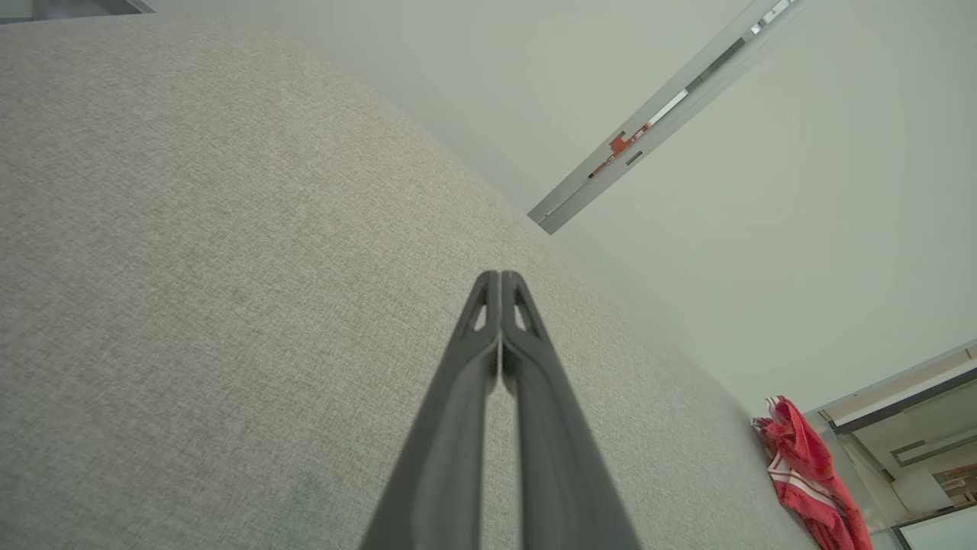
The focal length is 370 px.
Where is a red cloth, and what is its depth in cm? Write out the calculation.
Pixel: (812, 491)
Opposite edges: (778, 495), (832, 467)
Size in the image = sqrt((832 - 778)**2 + (495 - 467)**2) = 61 px
Real size ~ 7.7 cm
Depth = focal length * real size / size in the image = 370 * 7.7 / 61 = 46.7 cm
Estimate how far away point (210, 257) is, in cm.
18.5
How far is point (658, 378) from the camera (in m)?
0.432
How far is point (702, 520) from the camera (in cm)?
32.1
